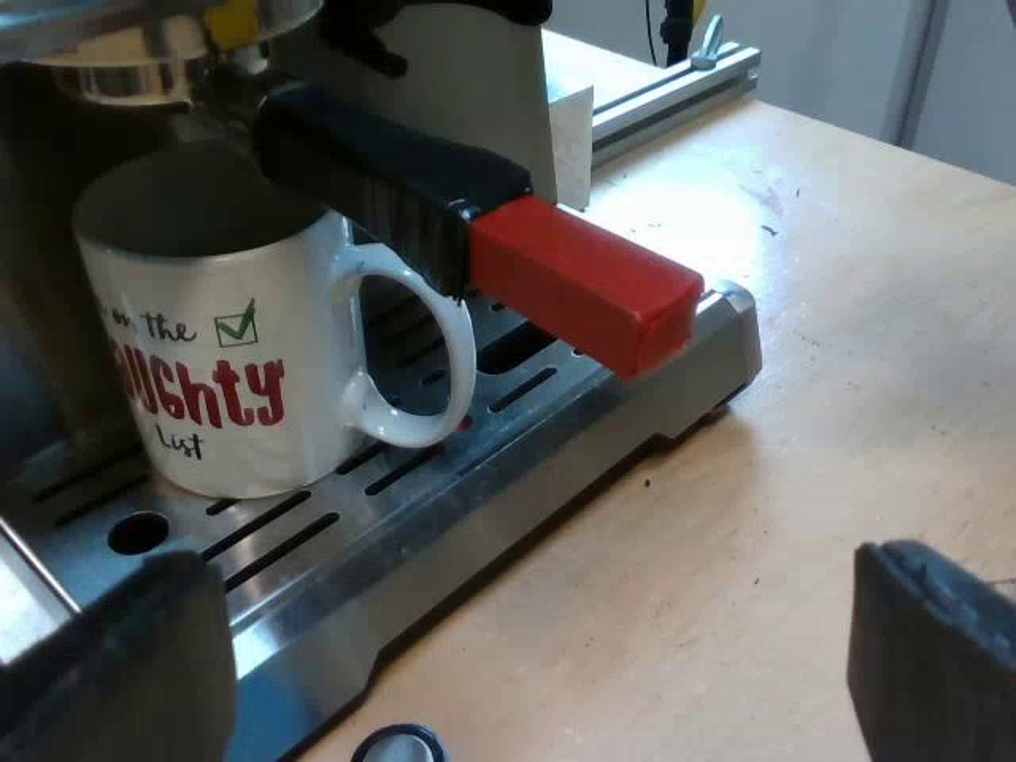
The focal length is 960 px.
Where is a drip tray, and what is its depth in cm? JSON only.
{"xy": [337, 564], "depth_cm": 30.8}
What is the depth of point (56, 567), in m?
0.305
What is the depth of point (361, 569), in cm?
30.9
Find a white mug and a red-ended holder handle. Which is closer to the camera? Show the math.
White mug: pixel (227, 278), depth ~ 27.3 cm
Red-ended holder handle: pixel (611, 297), depth ~ 17.6 cm
Comparison: 17.6 < 27.3
Closer: red-ended holder handle
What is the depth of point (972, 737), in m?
0.090
